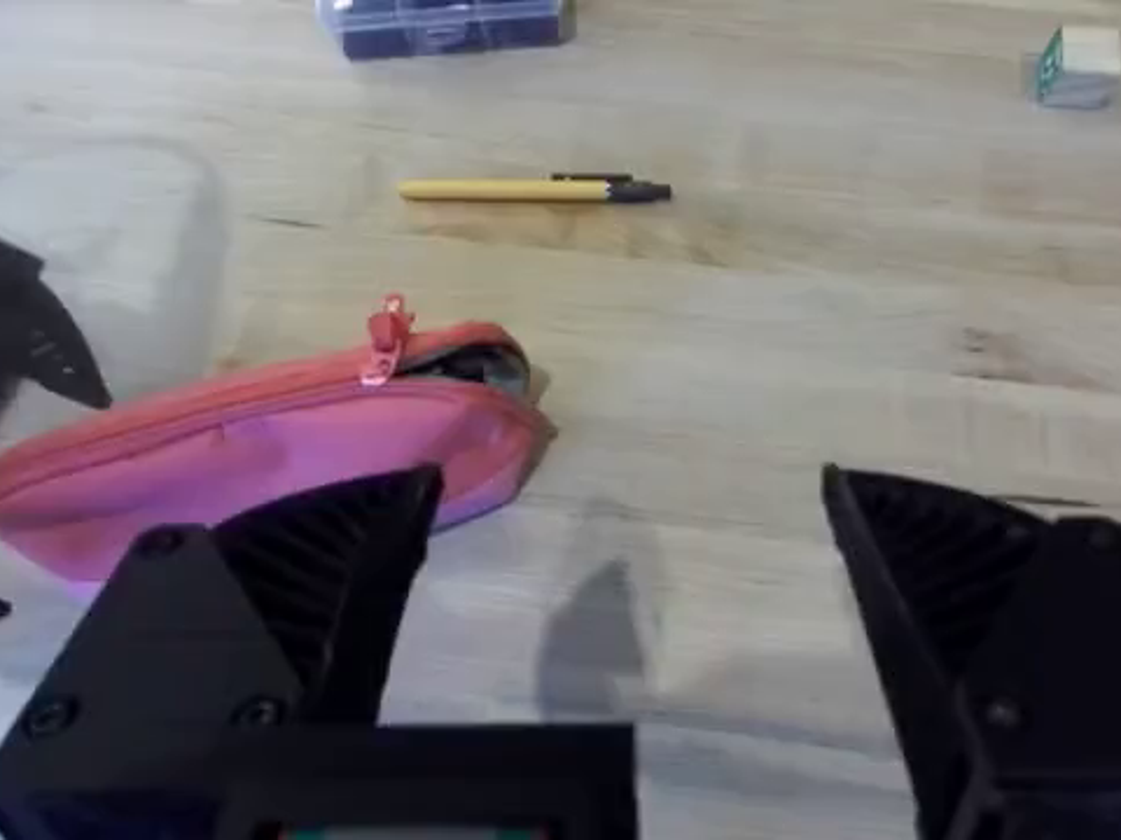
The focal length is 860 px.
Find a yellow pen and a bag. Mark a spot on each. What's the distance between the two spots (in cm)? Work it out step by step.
Yellow pen: at (564, 187), depth ≈ 45.3 cm
Bag: at (388, 407), depth ≈ 34.1 cm
Gap in the image plane ≈ 13.2 cm
Depth gap = 45.3 - 34.1 = 11.2 cm
Distance = √(gap in the image plane² + depth gap²) = √(13.2² + 11.2²) = 17.3 cm
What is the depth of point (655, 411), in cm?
42.3
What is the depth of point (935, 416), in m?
0.42
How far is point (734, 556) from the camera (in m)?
0.40
